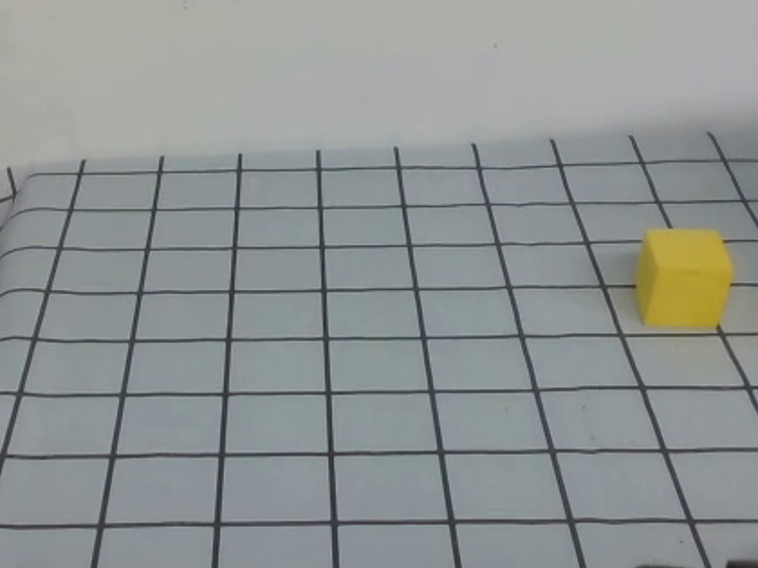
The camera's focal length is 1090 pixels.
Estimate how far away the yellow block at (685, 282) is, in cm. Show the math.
Real span ≈ 5.3 cm
Opposite edges: (685, 229), (685, 327)
Span in the image = 327 − 229 = 98 px
Distance = focal length × real span / span in the image = 1090 × 5.3 / 98 = 58.9 cm
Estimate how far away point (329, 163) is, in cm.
75.1
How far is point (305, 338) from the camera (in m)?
0.602
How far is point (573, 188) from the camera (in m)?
0.721
